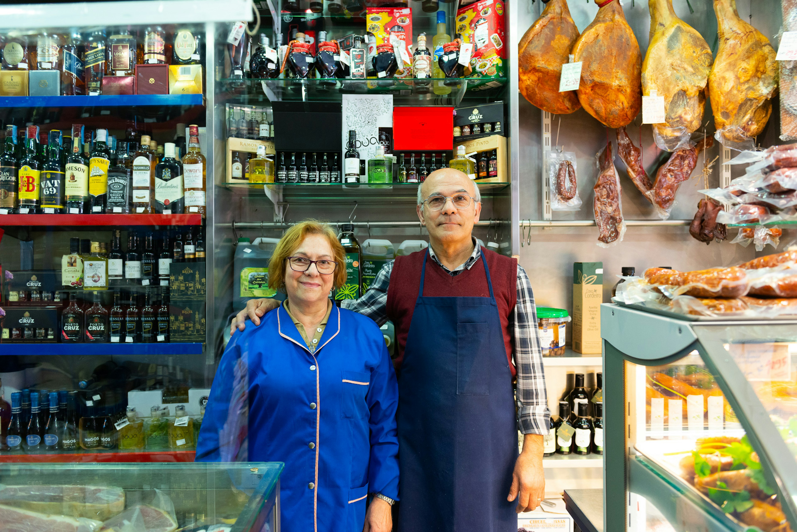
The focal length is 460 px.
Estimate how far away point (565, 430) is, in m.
2.482
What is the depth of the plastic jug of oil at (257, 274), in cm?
233.4
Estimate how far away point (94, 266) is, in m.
2.236
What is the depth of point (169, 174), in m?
2.230
